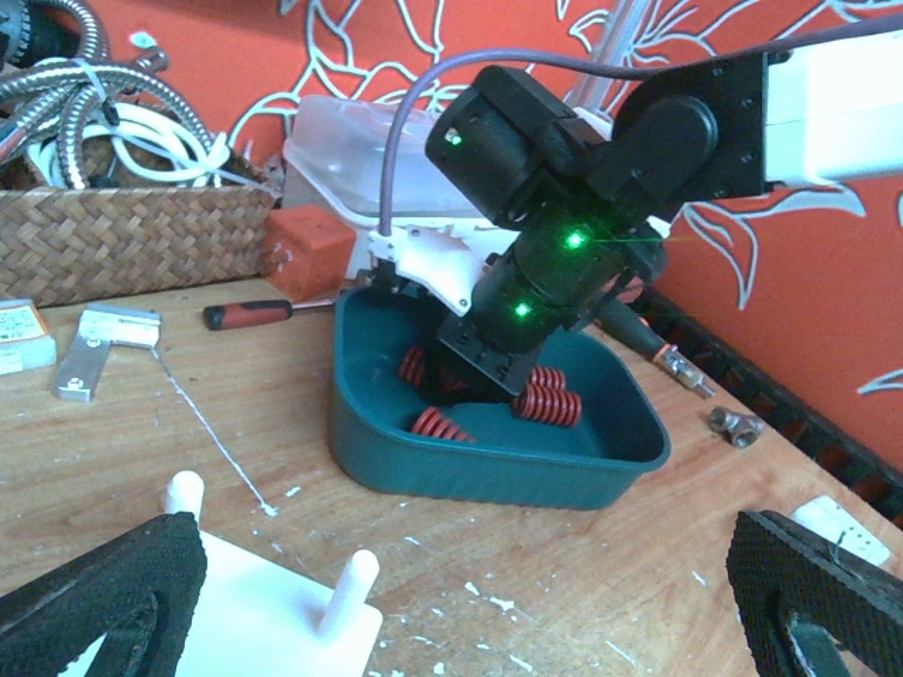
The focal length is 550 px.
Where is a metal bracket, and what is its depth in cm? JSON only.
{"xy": [105, 325], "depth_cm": 35.8}
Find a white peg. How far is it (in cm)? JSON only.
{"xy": [186, 487], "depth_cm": 22.1}
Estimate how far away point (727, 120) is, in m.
0.230
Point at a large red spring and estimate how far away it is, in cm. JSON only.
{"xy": [559, 408], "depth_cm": 45.2}
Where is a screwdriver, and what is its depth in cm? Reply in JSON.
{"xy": [233, 316], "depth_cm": 41.0}
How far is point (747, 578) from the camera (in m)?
0.089
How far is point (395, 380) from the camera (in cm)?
43.7
